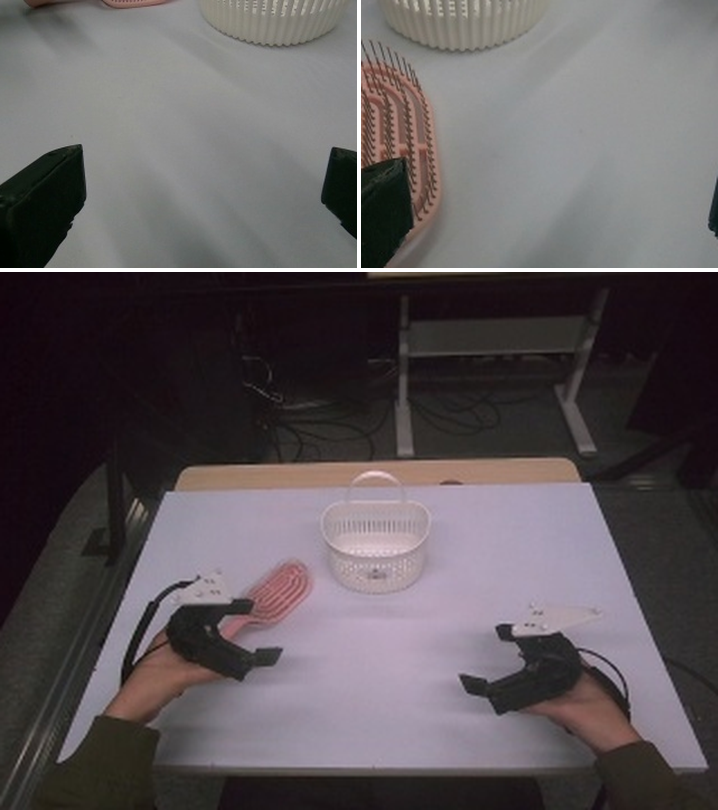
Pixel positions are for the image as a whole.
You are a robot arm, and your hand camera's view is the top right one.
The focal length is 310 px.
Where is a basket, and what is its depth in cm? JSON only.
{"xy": [460, 5], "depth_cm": 19.4}
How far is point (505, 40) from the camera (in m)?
0.24
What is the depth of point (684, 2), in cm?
31.8
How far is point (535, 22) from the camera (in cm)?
25.0
